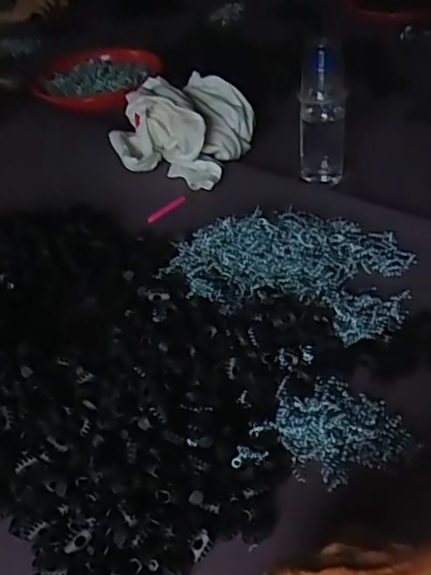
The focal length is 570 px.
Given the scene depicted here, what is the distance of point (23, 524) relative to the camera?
42.4 centimetres

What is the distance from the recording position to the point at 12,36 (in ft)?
4.774

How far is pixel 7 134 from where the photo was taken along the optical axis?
97.4 cm

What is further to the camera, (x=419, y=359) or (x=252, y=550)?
(x=419, y=359)

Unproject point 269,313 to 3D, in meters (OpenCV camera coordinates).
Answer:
(0.052, 0.025, 0.541)

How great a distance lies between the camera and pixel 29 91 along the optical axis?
1.134 metres

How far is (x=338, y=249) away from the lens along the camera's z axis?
2.135ft

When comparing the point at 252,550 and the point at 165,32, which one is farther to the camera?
the point at 165,32

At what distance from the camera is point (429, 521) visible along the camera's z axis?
0.397 meters

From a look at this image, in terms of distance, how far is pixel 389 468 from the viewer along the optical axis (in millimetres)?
442

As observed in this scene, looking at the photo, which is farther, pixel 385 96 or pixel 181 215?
pixel 385 96

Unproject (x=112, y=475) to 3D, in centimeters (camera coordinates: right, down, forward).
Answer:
(-7.7, 14.1, 42.6)

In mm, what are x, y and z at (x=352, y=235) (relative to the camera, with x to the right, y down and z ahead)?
(161, -60, 671)

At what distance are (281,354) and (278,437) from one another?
0.260 ft

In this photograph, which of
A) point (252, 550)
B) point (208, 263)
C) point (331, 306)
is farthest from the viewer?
point (208, 263)

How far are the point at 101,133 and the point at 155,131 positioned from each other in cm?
11.3

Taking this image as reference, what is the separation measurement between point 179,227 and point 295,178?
0.196 m

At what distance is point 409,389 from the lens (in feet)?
1.666

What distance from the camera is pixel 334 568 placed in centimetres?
29.7

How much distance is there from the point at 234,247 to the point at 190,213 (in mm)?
116

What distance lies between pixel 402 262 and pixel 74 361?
0.366 meters

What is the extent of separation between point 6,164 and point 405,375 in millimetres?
675

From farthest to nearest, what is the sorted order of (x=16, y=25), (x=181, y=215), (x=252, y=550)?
(x=16, y=25)
(x=181, y=215)
(x=252, y=550)
